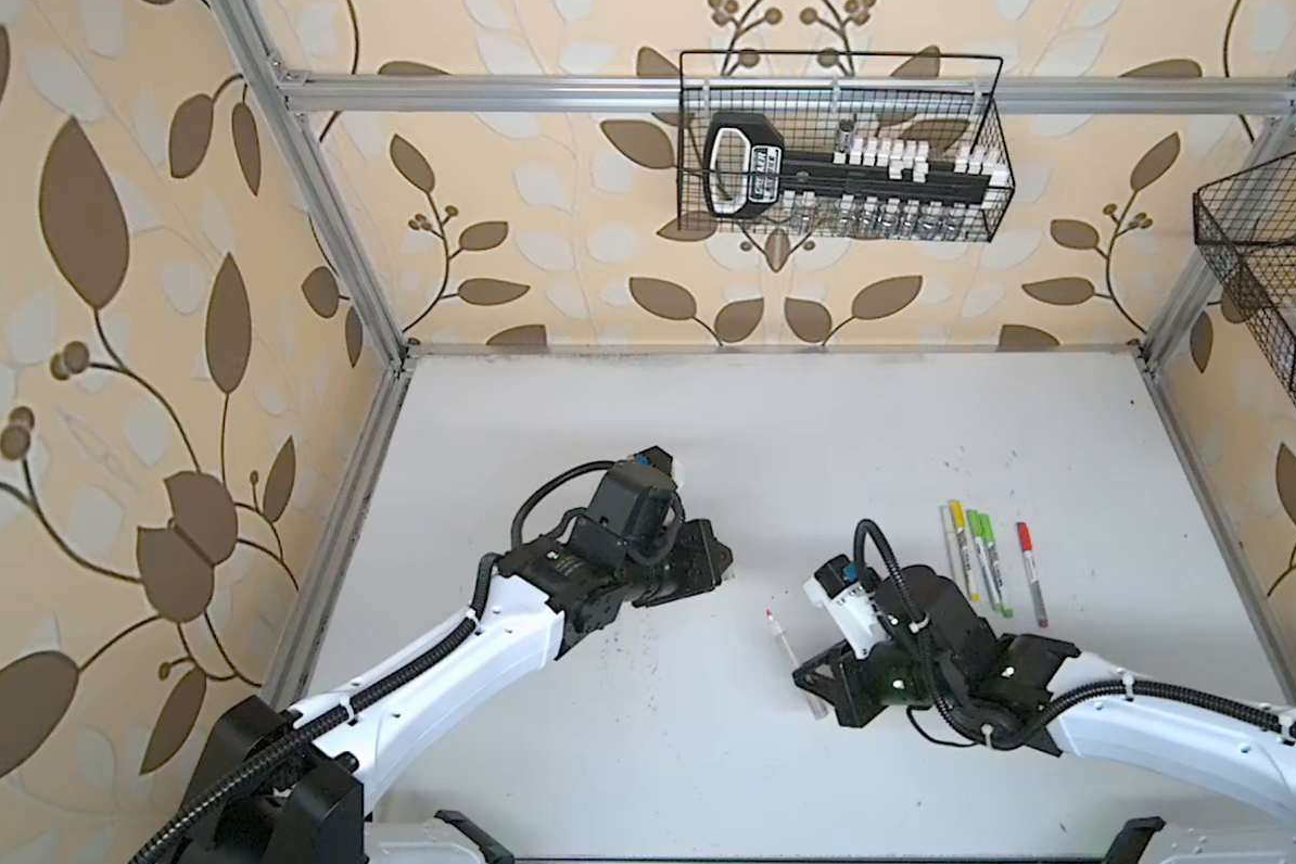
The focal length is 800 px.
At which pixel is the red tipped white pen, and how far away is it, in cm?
(1031, 566), 98.3 cm
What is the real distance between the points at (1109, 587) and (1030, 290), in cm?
45.7
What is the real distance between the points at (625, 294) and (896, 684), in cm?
72.2
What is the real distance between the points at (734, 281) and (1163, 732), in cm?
83.4
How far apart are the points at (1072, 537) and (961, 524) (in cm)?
14.1
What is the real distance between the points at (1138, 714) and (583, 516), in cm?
42.7
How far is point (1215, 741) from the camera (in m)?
0.49
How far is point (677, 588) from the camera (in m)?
0.74
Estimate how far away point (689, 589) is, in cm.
74.2
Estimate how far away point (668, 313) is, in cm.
123.6
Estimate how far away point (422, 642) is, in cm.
51.6
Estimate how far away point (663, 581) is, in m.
0.71
